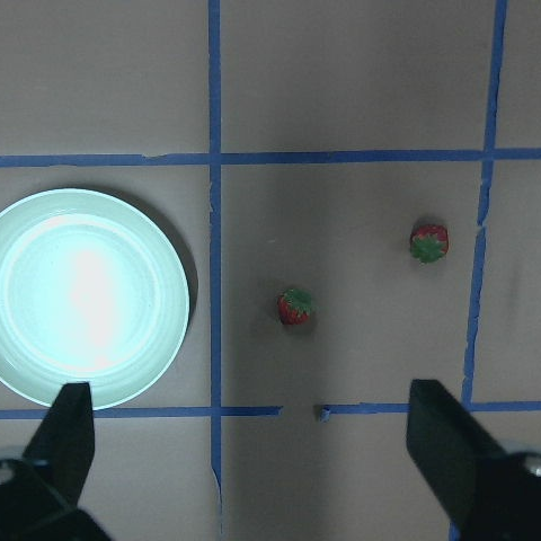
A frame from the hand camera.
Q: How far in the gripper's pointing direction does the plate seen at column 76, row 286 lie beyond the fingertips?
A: 30.8 centimetres
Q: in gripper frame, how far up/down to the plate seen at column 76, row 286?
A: 4.2 centimetres down
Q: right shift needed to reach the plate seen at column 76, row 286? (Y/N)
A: N
